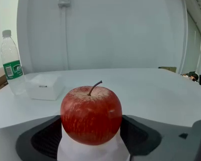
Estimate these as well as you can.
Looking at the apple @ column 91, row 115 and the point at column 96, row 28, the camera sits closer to the apple @ column 91, row 115.
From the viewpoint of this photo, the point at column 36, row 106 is 6 in away.
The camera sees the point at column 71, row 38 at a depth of 18 in.
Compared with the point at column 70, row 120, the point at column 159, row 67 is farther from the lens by 31 in.
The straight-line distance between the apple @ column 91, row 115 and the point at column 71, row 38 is 22 in.
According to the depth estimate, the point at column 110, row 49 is 23 in from the camera.
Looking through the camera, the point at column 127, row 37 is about 23 in away.
